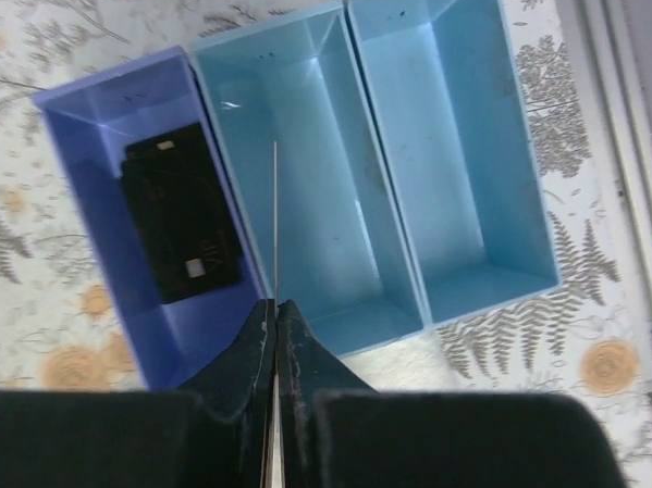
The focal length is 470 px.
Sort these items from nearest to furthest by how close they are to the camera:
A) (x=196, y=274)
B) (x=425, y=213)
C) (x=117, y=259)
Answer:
1. (x=117, y=259)
2. (x=196, y=274)
3. (x=425, y=213)

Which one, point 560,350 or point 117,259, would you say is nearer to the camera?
point 117,259

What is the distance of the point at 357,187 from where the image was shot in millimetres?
297

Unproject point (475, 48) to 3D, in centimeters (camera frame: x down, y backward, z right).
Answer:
(-10.6, -26.4, 8.0)

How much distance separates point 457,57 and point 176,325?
237 millimetres

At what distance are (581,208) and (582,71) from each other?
0.091 metres

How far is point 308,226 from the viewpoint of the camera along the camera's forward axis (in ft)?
0.986

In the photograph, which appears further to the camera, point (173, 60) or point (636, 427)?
point (636, 427)

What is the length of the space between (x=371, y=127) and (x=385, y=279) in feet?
0.346

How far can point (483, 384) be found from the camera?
334mm

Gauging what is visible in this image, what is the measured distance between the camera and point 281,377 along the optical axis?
0.086 meters

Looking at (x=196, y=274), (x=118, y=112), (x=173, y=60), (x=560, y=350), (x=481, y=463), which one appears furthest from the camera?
(x=560, y=350)

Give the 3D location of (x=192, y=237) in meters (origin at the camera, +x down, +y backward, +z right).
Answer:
(-0.004, -0.288, -0.084)

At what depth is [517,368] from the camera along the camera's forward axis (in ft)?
1.103

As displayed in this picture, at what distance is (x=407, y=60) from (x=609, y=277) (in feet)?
0.660

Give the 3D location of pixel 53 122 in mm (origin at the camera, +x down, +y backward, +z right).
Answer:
(-59, -214, -131)

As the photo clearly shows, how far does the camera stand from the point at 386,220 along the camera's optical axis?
0.252 meters

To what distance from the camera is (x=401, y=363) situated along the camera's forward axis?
320mm

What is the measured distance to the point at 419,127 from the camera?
305 mm

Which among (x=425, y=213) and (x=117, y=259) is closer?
(x=117, y=259)

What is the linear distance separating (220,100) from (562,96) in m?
0.220

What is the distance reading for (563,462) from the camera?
31 mm

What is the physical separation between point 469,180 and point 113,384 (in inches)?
10.53
